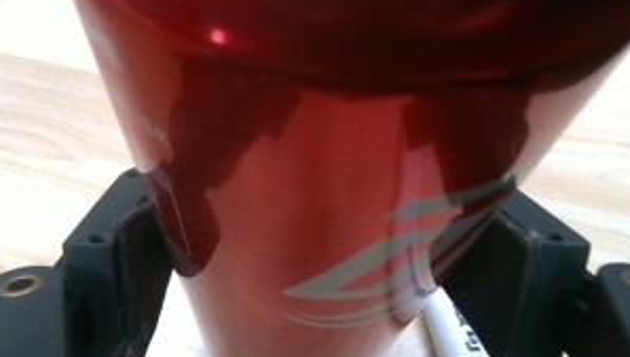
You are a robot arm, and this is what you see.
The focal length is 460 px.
what depth is pixel <590, 320> at
Give it in centimeters. Reply in plain English.

From the lens, pixel <590, 320> is about 7 centimetres away.

Which is at a greater distance from the camera, pixel <26, 142> or pixel <499, 336>? Reply in plain English.

For pixel <26, 142> versus pixel <499, 336>, the deeper object is pixel <26, 142>.

Can you tell how far pixel <449, 313> is from the camera in centimeters? Reply in plain English.

Pixel <449, 313> appears at a camera distance of 16 centimetres.

How far off is pixel <182, 296> from whoever took this picture in centimeters? Reply in plain English.

Relative to the camera, pixel <182, 296> sits at a depth of 16 centimetres.

